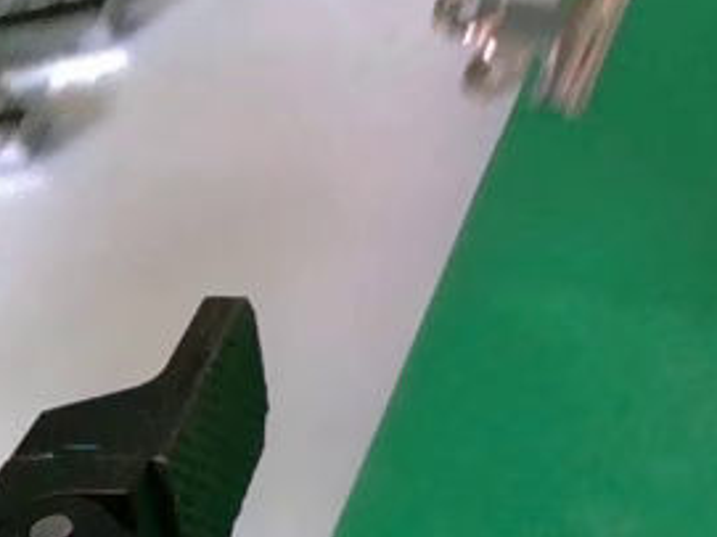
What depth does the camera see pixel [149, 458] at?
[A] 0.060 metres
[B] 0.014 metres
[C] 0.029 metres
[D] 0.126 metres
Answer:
D
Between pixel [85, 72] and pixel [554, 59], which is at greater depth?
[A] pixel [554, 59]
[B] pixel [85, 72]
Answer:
B
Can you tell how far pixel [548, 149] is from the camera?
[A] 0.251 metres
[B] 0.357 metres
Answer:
B
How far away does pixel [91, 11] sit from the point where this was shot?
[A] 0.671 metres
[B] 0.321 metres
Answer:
A
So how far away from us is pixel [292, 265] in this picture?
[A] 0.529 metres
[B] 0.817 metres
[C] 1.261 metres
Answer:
A
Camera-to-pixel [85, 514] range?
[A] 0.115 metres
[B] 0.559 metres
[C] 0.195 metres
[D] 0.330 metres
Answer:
A
